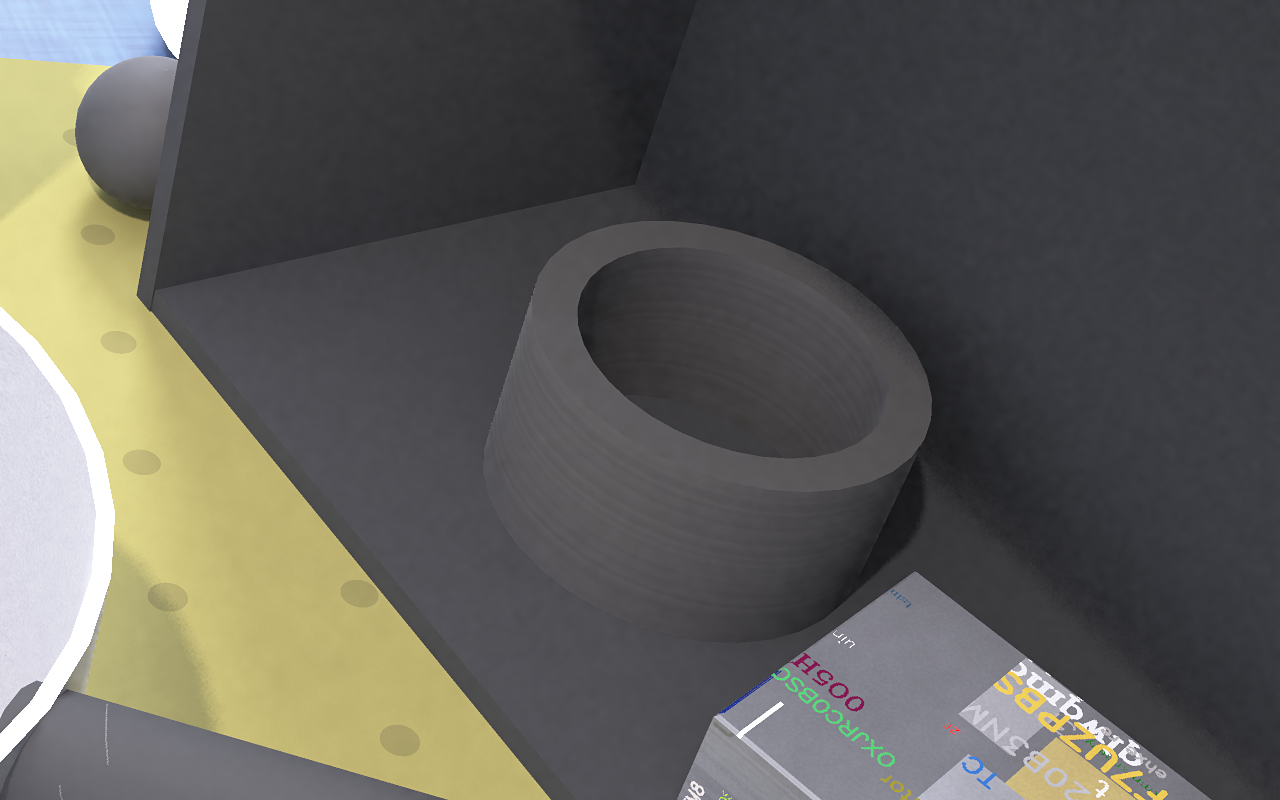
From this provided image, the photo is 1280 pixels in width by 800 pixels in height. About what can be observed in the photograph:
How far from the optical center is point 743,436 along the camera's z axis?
1.881 feet

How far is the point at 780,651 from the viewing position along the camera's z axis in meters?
0.52

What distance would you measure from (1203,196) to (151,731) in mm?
281

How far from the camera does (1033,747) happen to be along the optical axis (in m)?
0.47

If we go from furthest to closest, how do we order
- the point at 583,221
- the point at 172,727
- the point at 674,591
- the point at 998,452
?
the point at 583,221, the point at 998,452, the point at 674,591, the point at 172,727

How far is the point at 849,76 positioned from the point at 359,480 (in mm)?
167

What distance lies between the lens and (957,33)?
54.5 centimetres

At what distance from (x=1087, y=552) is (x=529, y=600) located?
0.14 m

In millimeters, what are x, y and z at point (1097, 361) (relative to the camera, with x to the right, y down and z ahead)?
(110, -9, 536)

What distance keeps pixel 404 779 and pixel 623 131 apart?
0.762 ft

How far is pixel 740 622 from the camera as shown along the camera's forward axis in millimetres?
509

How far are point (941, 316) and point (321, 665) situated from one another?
189 millimetres

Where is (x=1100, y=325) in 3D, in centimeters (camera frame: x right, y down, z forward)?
(11.0, -1.8, 53.2)

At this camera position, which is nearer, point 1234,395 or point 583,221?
point 1234,395

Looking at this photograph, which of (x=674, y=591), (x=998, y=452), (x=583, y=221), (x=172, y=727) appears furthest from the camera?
(x=583, y=221)

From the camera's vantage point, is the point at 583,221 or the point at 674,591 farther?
the point at 583,221

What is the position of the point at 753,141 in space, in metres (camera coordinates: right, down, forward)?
(0.031, -0.071, 0.609)

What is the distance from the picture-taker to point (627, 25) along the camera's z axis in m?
0.60

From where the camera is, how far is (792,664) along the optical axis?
47.1cm

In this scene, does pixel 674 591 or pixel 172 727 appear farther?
pixel 674 591

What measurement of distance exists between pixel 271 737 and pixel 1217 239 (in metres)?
0.24

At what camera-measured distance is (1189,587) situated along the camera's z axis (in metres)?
0.53

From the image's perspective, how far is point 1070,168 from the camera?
52.9 centimetres
